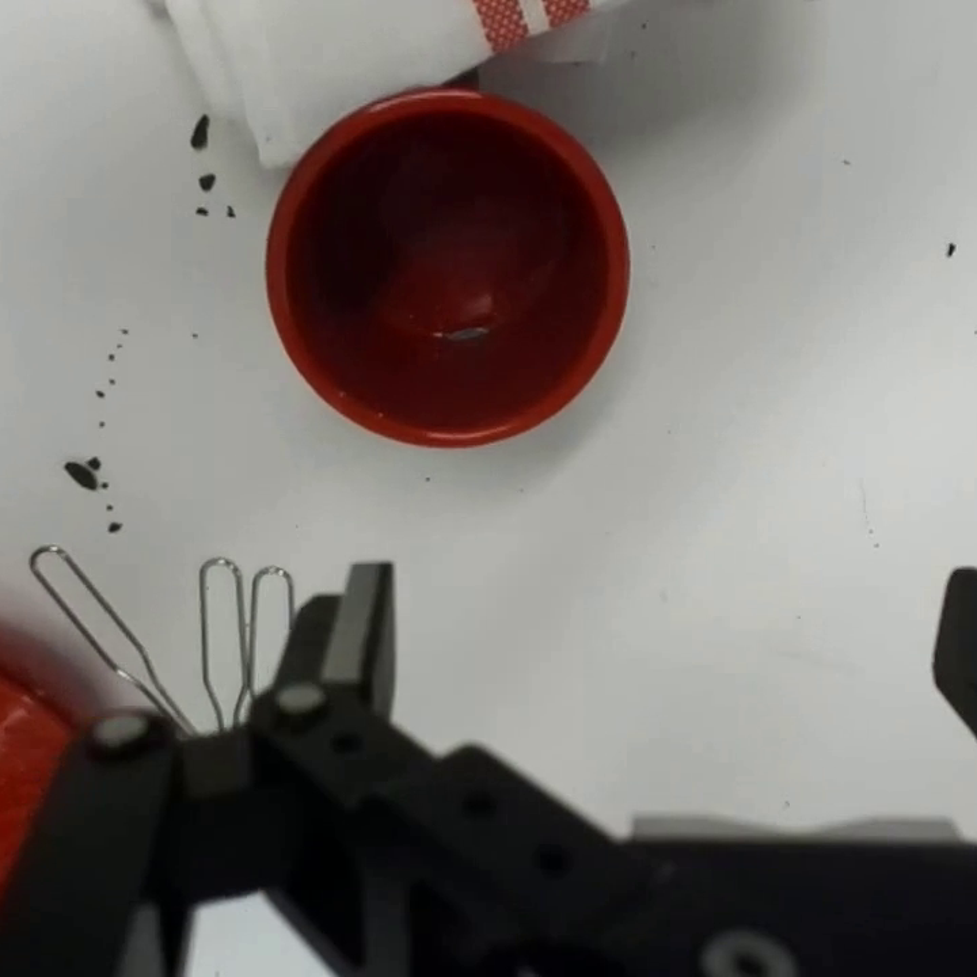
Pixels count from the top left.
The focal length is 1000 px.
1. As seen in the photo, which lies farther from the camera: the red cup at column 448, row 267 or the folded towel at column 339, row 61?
The red cup.
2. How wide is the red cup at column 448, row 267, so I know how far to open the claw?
0.092 meters.
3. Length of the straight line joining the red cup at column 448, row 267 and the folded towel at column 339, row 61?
0.089 meters.
